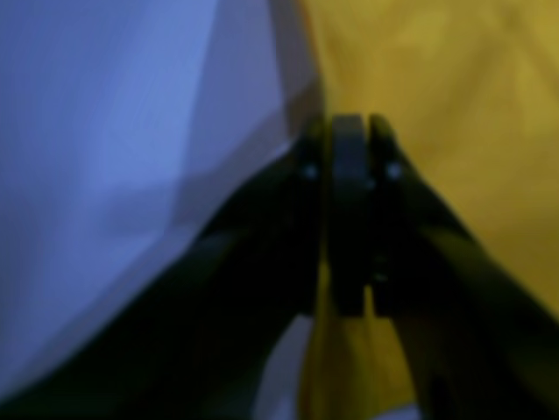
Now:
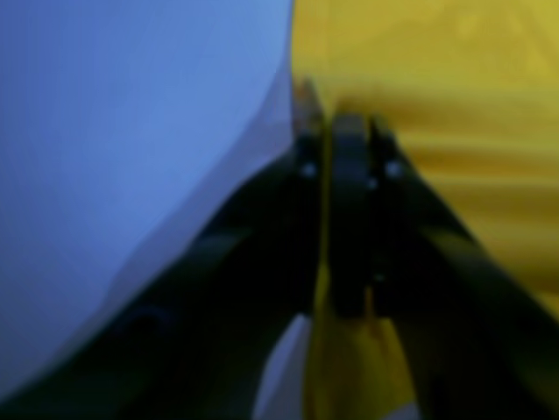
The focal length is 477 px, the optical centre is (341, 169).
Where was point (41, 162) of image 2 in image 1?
out of view
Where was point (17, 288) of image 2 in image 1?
out of view
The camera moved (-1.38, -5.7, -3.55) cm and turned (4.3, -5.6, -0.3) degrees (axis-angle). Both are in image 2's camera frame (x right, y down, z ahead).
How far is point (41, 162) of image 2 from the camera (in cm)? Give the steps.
Match in image 1: out of view, so can't triangulate
Estimated depth ≈ 19.1 cm
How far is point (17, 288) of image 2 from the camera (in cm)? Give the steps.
Match in image 1: out of view, so can't triangulate
Estimated depth ≈ 17.3 cm
